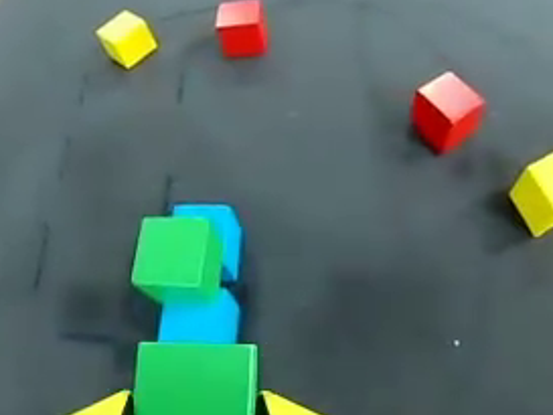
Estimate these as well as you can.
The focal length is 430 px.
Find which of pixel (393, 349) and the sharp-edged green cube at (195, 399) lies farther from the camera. pixel (393, 349)
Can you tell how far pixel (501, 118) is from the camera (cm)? roughly 25.2 centimeters
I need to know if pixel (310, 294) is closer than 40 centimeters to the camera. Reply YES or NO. YES
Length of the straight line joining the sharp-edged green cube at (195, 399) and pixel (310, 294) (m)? roughly 0.127 meters
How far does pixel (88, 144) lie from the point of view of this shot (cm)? roughly 27.8 centimeters
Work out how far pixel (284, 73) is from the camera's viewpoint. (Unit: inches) roughly 11.3 inches
